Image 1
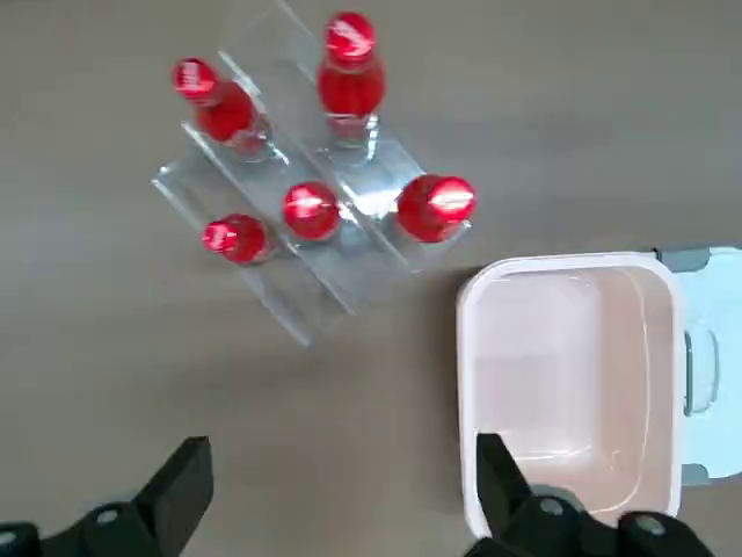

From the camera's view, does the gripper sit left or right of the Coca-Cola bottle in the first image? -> Right.
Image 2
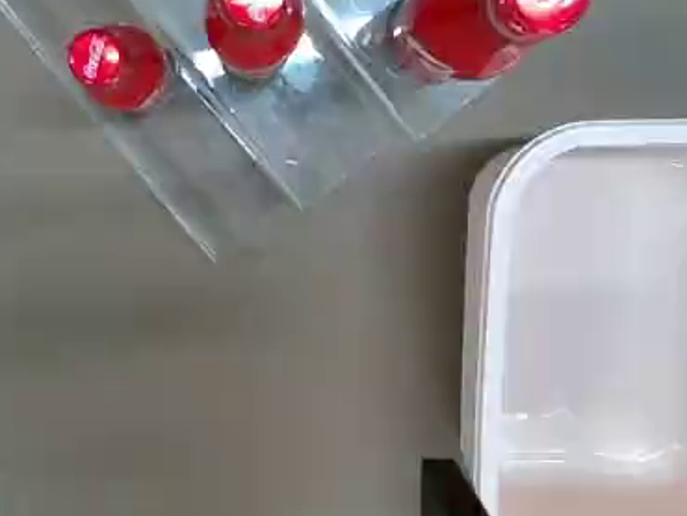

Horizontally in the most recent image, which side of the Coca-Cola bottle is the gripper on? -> Left.
